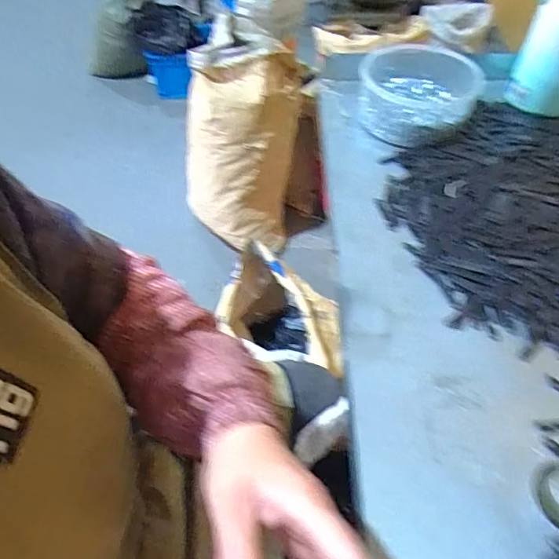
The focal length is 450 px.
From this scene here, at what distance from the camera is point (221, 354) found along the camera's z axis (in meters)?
0.347

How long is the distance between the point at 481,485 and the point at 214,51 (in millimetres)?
1307

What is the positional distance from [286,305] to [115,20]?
65.23 inches

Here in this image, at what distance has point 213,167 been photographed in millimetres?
1380

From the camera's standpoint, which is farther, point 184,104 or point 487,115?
point 184,104

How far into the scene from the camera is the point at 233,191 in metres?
1.438

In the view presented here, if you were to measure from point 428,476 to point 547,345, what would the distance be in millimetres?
172

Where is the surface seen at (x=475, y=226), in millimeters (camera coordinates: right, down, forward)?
(208, -56, 483)

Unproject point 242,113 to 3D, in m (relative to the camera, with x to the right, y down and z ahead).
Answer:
(-0.102, -0.456, 1.250)

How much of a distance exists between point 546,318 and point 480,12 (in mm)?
2213

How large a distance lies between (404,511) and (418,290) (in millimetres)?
203

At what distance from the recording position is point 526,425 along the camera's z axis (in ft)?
1.200

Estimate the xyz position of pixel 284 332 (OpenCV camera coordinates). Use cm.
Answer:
(1.6, 16.3, 140.0)

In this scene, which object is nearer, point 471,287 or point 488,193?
point 471,287

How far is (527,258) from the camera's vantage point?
1.478ft

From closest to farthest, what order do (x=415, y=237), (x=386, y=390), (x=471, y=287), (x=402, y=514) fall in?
(x=402, y=514) → (x=386, y=390) → (x=471, y=287) → (x=415, y=237)

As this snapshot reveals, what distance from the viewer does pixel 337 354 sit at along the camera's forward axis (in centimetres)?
118.3

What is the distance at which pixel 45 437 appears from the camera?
24.7cm

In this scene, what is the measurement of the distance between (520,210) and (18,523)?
1.682ft

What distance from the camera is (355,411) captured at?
14.84 inches

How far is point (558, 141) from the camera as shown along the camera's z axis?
586 mm

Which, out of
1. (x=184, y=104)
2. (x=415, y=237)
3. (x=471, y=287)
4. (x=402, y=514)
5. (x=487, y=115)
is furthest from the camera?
(x=184, y=104)

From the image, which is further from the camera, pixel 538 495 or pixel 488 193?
pixel 488 193
